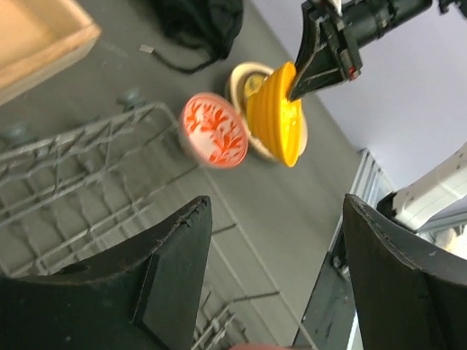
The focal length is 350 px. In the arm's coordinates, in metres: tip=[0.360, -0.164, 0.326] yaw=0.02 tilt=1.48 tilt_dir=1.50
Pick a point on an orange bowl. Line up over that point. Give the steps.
Orange bowl: at (211, 128)
Spot straight below the gripper: (62, 303)
Error right in the picture ≈ 0.130 m
Error up in the picture ≈ 0.274 m
Picture right, in the arm's axes = (cos(yaw), sin(yaw)) = (cos(0.02), sin(0.02)) = (1.000, 0.020)
Picture up, in the arm's axes = (-sin(yaw), cos(yaw)) = (-0.020, 1.000)
Move = error right × picture right + error up × picture up = 0.130 × (1.000, 0.020) + 0.274 × (-0.020, 1.000) = (0.125, 0.277) m
New position = tip + move = (0.360, -0.164) + (0.125, 0.277) = (0.485, 0.113) m
Distance to move = √(0.125² + 0.277²) = 0.304 m
Lined up already (within 0.02 m)? 0.304 ≥ 0.02, so no
